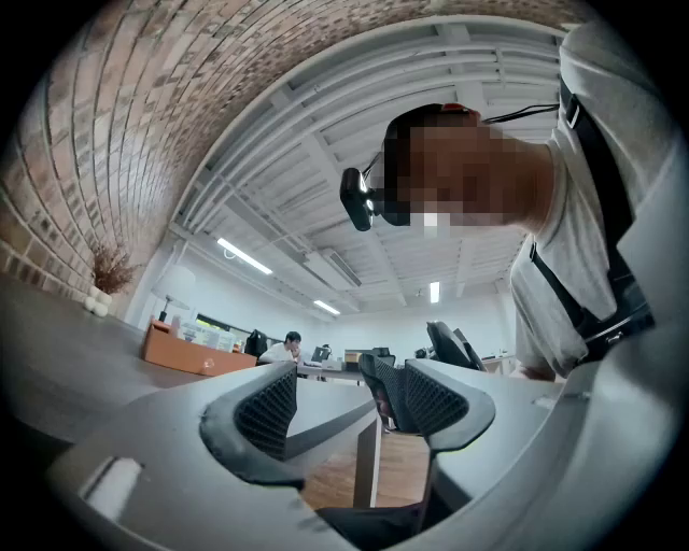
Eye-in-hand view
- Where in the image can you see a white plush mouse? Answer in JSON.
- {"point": null}
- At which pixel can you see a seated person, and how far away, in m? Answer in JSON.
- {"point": [287, 345], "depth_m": 2.00}
